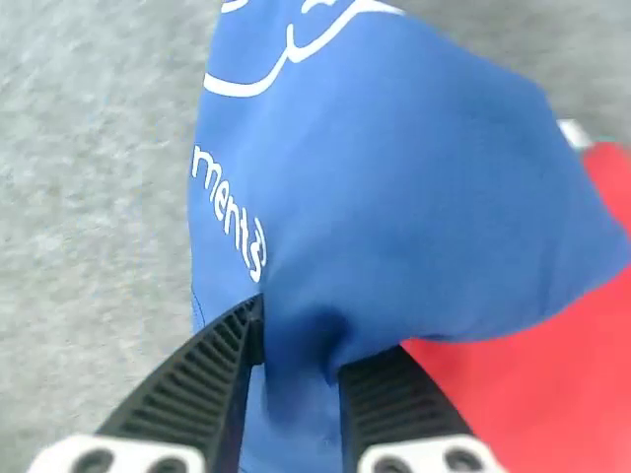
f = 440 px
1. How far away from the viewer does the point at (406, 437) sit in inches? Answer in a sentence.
The point at (406, 437) lies at roughly 3.2 in from the camera.
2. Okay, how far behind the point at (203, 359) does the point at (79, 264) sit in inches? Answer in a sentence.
The front-to-back separation from the point at (203, 359) back to the point at (79, 264) is 6.5 in.
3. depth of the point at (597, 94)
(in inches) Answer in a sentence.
The camera depth at the point at (597, 94) is 10.6 in.
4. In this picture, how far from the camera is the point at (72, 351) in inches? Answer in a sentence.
As far as I can tell, the point at (72, 351) is 10.6 in from the camera.
